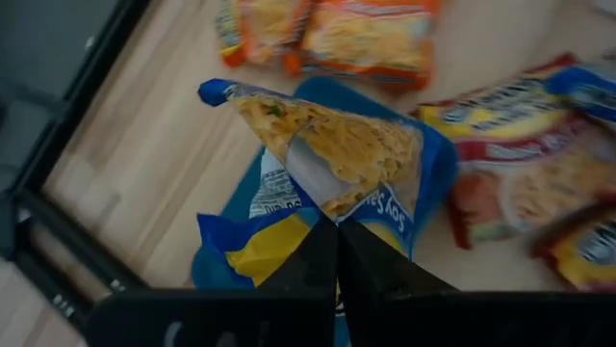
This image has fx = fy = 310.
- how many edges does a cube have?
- a cube has twelve edges.
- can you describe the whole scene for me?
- a dark gripper is reaching over a crumpled blue and yellow packet with noodles pictured on it, with something flat and blue underneath. more colourful food packets lie blurred around it on a light wood-look surface. there's a black frame along the left side.
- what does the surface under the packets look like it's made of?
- it looks like light-coloured wood, or something with a wood-look finish.
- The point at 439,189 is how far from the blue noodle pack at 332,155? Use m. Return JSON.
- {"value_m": 0.129}
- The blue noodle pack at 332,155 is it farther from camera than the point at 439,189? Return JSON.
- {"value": false}
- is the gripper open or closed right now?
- it looks closed, or nearly so, with its dark fingers together at the bottom of the view.
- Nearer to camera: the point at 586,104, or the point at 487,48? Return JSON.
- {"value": "point at 586,104"}
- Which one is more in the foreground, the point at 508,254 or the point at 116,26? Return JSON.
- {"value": "point at 508,254"}
